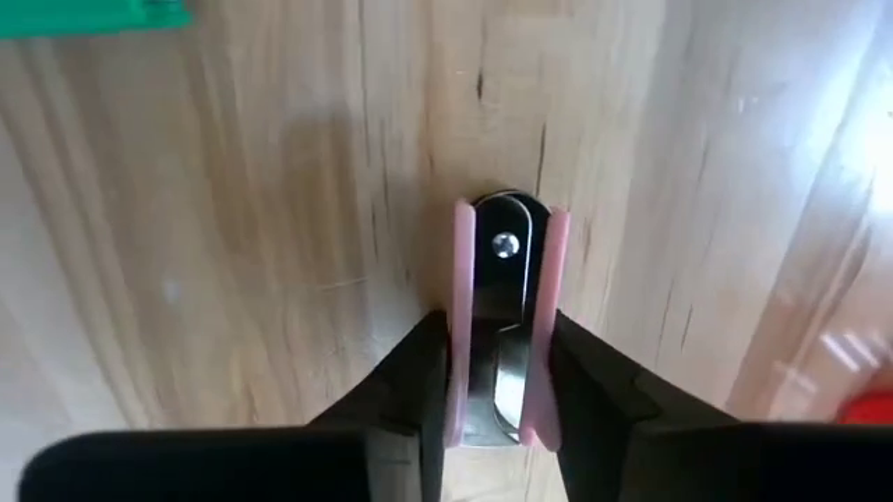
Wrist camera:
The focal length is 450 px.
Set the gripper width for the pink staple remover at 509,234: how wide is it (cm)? 2.1
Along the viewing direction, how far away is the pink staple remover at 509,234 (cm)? 8.9
